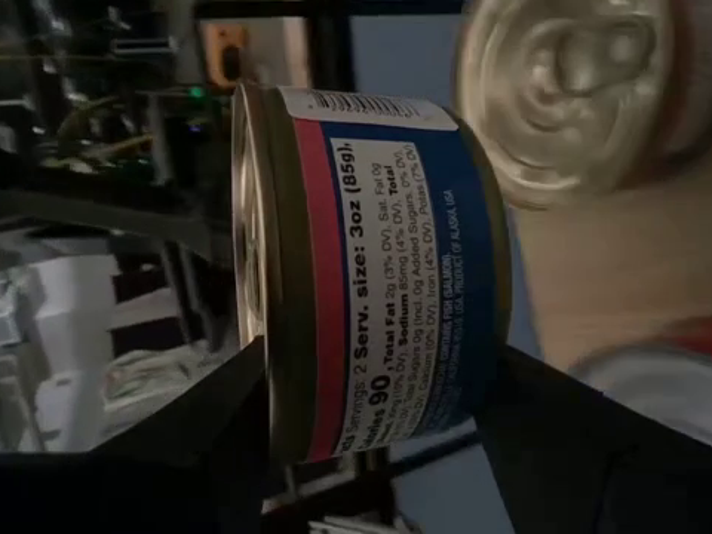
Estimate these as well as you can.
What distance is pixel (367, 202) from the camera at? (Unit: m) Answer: Approximately 0.078 m.
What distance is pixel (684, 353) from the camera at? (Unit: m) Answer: Close to 0.118 m.
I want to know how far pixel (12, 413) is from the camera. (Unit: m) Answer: About 4.317 m.
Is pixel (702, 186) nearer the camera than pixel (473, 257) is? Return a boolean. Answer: false
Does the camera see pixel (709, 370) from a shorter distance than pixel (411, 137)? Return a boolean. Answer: false
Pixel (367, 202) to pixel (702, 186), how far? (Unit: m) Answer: Around 0.138 m, point to point.
